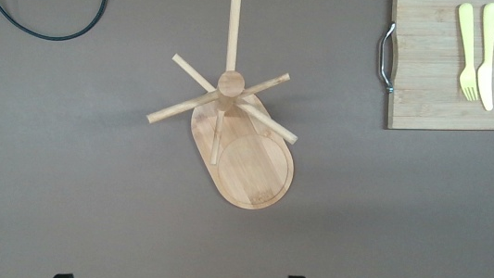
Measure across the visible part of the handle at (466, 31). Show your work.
Physical span ≈ 10.0 cm
Edge pixels: (466, 3), (466, 65)
Span in the image = 65 − 3 = 62 px
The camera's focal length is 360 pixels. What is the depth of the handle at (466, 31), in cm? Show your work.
Distance = focal length × physical span / span in the image = 360 × 10.0 / 62 = 58.1 cm
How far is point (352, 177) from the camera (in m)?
0.62
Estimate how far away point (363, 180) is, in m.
0.62
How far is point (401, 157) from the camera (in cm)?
62.0
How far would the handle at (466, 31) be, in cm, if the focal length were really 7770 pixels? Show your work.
Distance = focal length × physical span / span in the image = 7770 × 10.0 / 62 = 1253.2 cm
